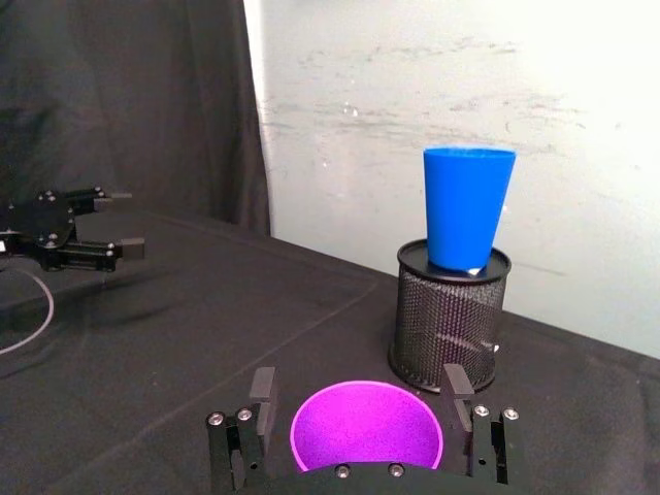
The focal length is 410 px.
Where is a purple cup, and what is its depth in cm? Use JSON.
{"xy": [354, 422], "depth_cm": 20.2}
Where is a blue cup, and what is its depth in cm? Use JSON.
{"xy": [466, 179], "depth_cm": 26.7}
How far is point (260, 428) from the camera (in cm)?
13.7
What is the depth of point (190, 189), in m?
0.93
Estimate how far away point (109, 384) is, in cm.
32.2
